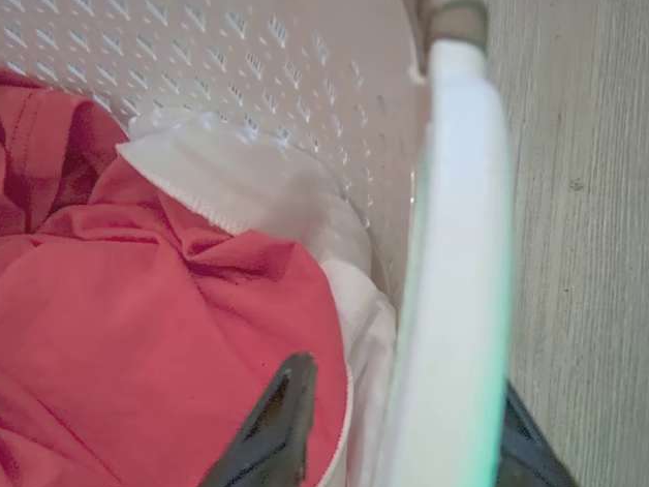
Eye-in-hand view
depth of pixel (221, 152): 8.4 inches
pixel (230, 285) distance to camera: 7.6 inches
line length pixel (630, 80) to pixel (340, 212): 6.1 inches
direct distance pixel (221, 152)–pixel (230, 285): 2.2 inches
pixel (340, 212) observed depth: 8.4 inches
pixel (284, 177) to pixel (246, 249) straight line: 1.4 inches
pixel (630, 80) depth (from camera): 9.2 inches
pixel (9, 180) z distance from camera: 8.5 inches
